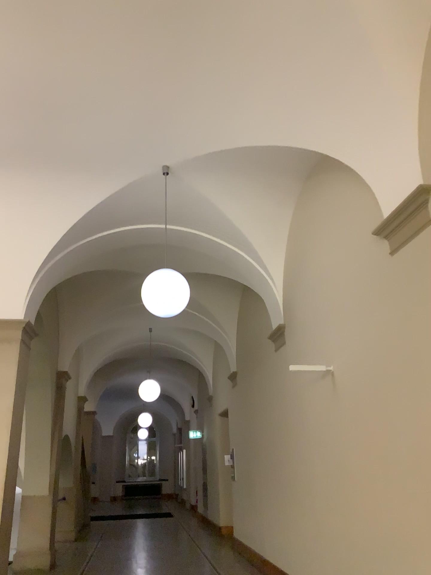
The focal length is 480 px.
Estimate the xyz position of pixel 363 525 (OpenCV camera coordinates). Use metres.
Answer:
(1.24, 2.03, 3.97)

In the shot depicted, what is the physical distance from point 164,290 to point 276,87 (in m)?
2.07

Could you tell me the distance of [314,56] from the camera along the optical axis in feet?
11.8

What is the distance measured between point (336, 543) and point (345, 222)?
2.95m

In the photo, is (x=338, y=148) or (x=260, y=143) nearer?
(x=338, y=148)

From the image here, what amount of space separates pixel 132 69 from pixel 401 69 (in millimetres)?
2138

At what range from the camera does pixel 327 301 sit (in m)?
4.84

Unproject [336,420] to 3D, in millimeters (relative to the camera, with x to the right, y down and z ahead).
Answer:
(1166, 1322, 4555)

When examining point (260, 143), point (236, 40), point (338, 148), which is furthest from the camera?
point (260, 143)

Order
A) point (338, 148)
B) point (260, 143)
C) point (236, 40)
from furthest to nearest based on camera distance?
point (260, 143), point (338, 148), point (236, 40)

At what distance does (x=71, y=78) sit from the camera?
4086 mm

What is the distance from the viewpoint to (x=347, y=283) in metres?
4.43

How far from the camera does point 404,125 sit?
11.3 feet

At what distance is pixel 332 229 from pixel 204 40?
2.12 m

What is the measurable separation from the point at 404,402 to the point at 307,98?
2495mm

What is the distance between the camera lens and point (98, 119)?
4.57 meters

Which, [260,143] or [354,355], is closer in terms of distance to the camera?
[354,355]

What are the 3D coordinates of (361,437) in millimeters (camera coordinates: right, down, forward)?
(1257, 1340, 4086)

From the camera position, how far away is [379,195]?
150 inches

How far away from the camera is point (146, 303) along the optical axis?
4734 millimetres

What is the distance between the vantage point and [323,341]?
4.93 metres

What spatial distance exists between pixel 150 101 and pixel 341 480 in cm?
390
